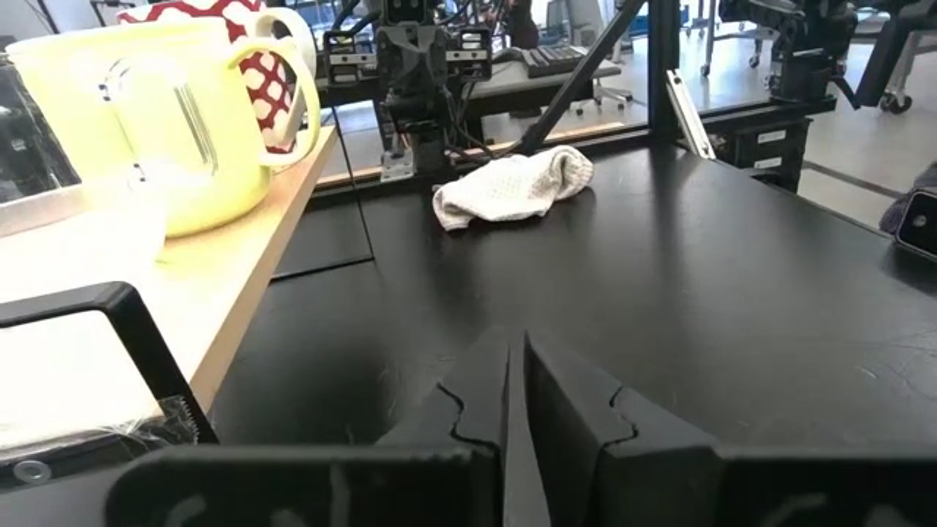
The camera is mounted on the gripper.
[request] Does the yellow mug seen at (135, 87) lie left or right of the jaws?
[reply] The answer is left.
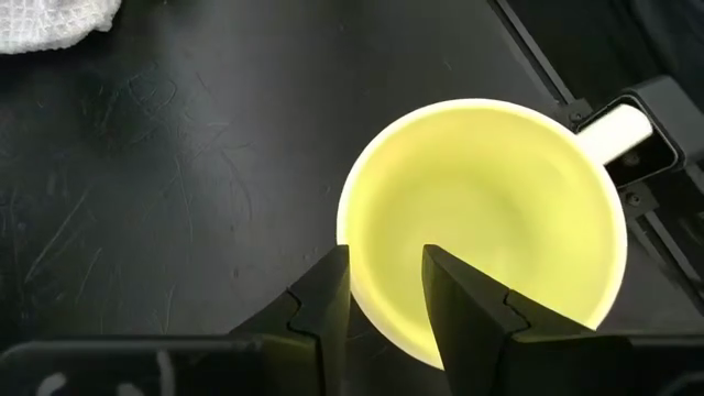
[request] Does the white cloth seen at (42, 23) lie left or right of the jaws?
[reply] The answer is left.
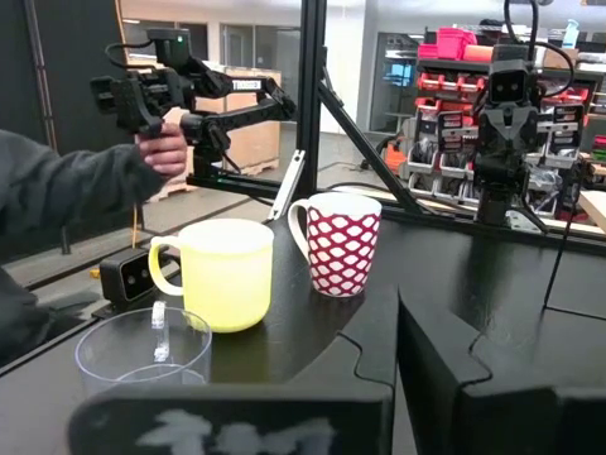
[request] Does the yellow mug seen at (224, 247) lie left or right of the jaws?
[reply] The answer is left.
